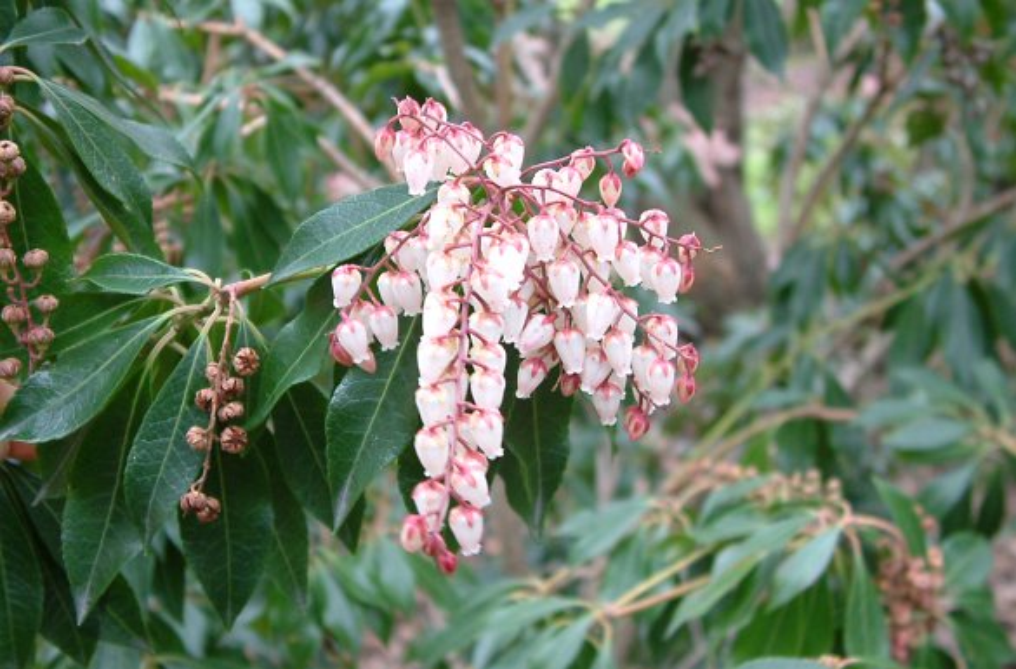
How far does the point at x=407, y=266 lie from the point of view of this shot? The point at x=407, y=266 sits about 31.1cm away.
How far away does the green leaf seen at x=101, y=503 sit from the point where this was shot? Roughly 33.2cm from the viewpoint.
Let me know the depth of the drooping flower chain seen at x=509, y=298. 30.3cm from the camera.
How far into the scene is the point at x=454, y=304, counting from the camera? I'd estimate 29.4cm.
